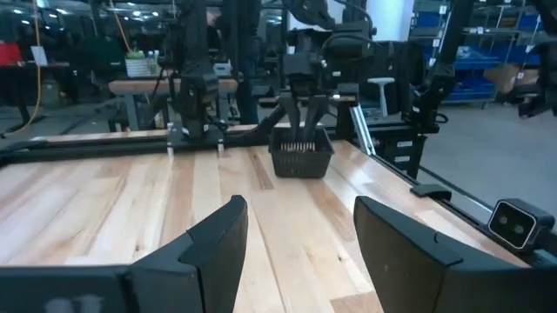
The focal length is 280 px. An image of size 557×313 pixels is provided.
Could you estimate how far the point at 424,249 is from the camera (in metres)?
0.065

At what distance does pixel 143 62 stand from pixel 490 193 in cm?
266.1

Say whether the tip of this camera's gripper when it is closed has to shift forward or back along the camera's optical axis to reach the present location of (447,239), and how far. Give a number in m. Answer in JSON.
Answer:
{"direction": "back", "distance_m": 0.040}

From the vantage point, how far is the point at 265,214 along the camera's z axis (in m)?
0.399

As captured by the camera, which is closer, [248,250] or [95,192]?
[248,250]

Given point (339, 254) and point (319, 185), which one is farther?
point (319, 185)

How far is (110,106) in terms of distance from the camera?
3.987 meters

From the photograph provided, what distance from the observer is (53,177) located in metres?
0.501

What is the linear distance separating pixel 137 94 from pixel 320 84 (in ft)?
5.495

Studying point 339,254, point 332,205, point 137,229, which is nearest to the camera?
point 339,254

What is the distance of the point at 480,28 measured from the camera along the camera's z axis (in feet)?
14.213

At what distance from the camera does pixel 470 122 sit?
3942 millimetres

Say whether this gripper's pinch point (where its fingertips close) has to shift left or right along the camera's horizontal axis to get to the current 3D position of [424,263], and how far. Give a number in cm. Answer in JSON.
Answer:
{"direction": "right", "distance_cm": 2.3}

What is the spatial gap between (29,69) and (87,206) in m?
3.871

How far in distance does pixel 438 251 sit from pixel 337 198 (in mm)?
383

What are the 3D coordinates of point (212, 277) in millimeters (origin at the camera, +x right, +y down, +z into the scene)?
(-15, 27, 63)

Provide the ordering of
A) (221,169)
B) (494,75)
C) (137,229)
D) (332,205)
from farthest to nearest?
(494,75) → (221,169) → (332,205) → (137,229)

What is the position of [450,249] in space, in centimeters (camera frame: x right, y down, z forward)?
(3.9, 2.1, 6.4)

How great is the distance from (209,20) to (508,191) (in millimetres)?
2517

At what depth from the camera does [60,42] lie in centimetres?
313.9

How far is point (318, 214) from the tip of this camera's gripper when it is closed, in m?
0.300

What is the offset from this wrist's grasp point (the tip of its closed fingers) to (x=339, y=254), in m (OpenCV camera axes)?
(0.058, 0.091, 0.214)

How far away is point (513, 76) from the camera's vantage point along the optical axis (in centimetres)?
445.8

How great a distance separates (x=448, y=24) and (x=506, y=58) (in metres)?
5.270

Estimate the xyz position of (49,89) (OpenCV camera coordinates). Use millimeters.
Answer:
(-2984, -905, 3597)

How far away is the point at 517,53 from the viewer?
4.469 meters

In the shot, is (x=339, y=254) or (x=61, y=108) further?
(x=61, y=108)
